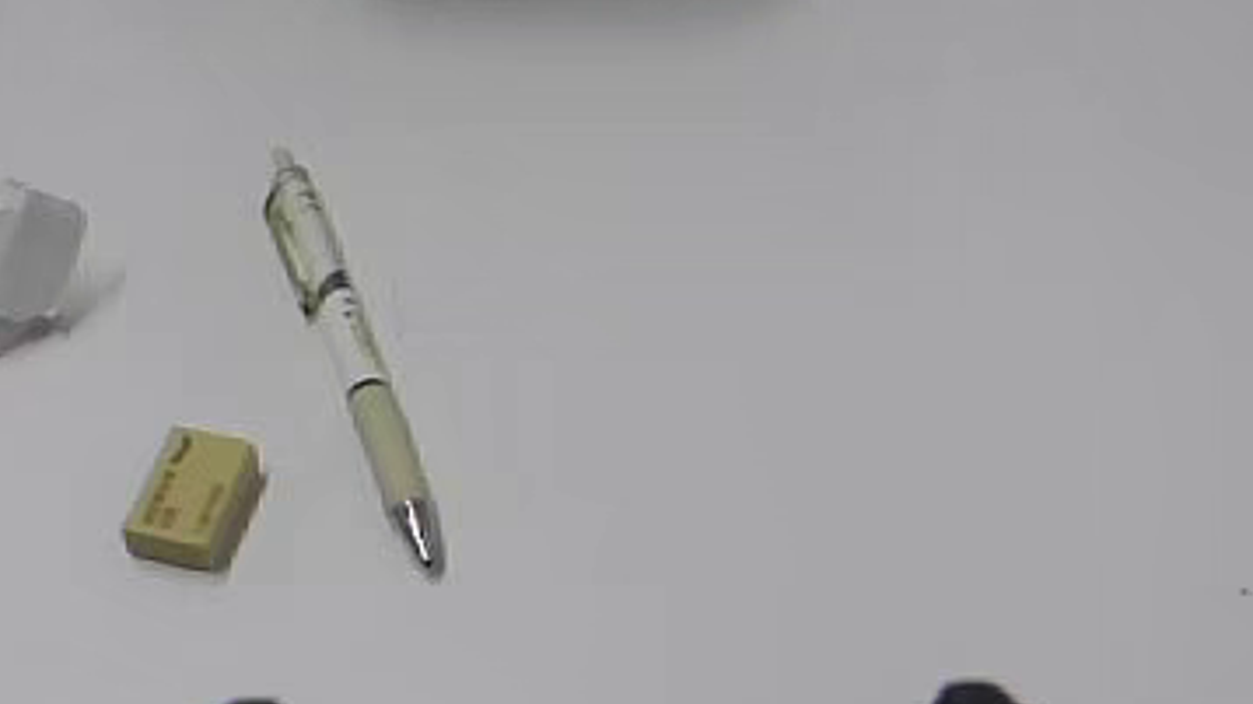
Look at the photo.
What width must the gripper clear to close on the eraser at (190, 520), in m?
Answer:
Best guess: 0.025 m.
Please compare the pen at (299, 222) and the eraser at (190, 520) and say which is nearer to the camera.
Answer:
The eraser is closer to the camera.
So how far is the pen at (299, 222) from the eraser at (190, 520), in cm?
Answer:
roughly 10.2 cm
